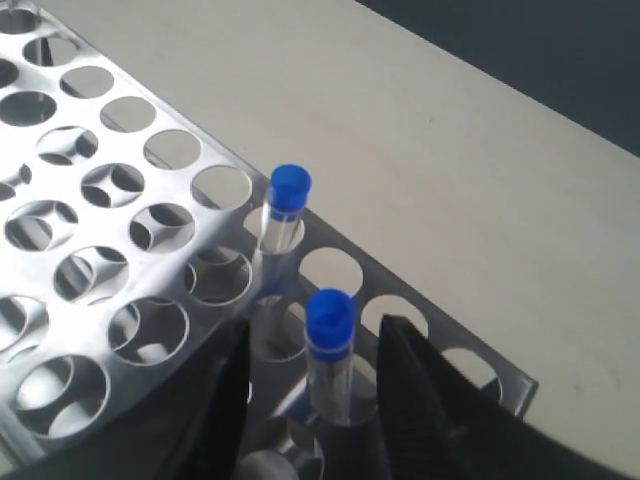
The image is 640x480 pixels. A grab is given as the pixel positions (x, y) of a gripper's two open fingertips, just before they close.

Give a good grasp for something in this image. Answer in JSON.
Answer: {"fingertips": [[263, 394], [371, 337]]}

